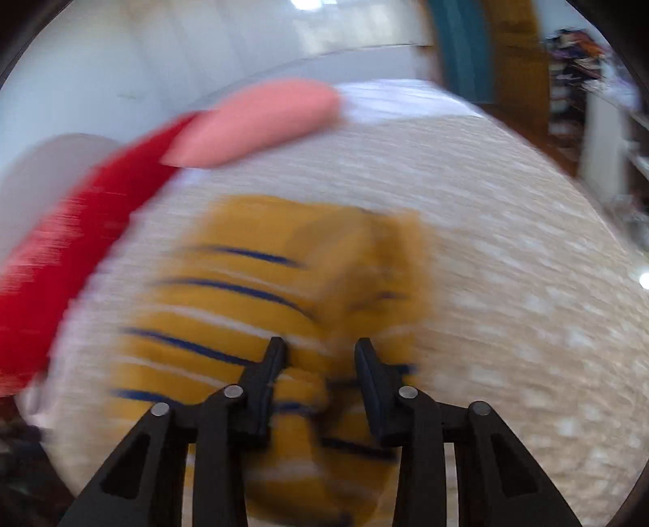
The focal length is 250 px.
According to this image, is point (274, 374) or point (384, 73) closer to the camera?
point (274, 374)

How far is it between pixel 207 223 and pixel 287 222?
7.7cm

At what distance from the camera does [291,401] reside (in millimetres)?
79

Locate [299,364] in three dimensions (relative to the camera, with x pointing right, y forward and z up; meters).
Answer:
(-0.009, 0.105, -0.037)

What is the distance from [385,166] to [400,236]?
195 mm

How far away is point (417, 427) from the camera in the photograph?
0.058 m

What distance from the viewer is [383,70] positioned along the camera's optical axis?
4.394 feet

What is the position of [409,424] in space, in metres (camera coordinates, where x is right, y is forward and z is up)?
(0.027, 0.063, -0.044)

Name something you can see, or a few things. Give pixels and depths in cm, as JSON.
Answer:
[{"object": "garment", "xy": [252, 308], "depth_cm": 12.6}]

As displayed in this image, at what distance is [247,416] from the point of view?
0.068 m

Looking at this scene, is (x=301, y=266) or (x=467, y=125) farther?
(x=467, y=125)

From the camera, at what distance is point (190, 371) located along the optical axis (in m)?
0.103

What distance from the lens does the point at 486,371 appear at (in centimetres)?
13.0

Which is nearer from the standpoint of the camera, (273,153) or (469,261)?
(469,261)

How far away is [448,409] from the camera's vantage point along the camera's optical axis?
0.069m

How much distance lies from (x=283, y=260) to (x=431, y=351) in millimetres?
115

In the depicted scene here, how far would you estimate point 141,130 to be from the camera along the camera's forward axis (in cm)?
135.1

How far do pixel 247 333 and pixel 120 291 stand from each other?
1.297ft
